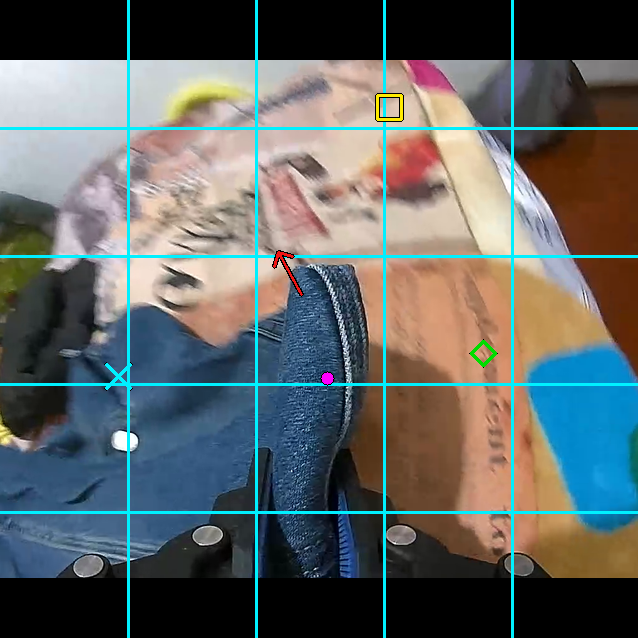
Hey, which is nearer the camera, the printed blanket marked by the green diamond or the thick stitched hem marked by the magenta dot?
The thick stitched hem
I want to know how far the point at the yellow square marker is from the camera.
Approximately 51.3 centimetres
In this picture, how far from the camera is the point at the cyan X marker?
Approximately 29.6 centimetres
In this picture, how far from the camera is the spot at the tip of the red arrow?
Approximately 31.2 centimetres
